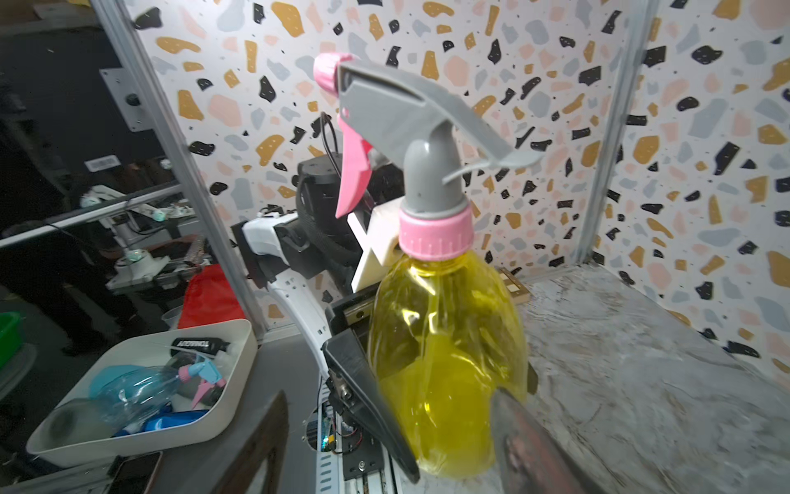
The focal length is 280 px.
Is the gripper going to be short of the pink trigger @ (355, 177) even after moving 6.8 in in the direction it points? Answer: no
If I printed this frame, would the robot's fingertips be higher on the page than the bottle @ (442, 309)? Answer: no
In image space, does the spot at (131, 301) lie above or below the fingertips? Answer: above
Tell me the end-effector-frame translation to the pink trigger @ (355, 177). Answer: 1.8 cm to the left, 5.5 cm up, 7.4 cm forward
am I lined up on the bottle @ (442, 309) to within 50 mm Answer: yes
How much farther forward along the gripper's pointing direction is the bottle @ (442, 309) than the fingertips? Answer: 3.0 cm
